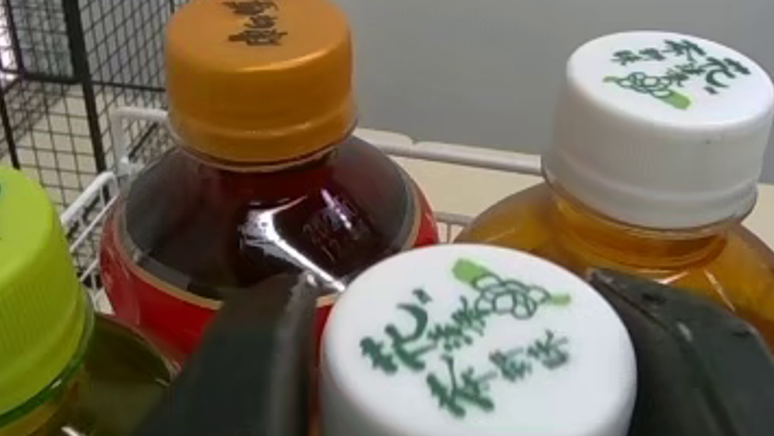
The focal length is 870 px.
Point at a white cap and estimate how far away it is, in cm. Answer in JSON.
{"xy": [478, 371], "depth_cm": 7.8}
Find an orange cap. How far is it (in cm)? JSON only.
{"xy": [256, 55], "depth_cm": 13.4}
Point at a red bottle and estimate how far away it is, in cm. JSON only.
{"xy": [267, 190], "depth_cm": 14.7}
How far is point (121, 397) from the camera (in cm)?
11.4
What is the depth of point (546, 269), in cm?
8.9
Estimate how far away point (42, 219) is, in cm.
9.9
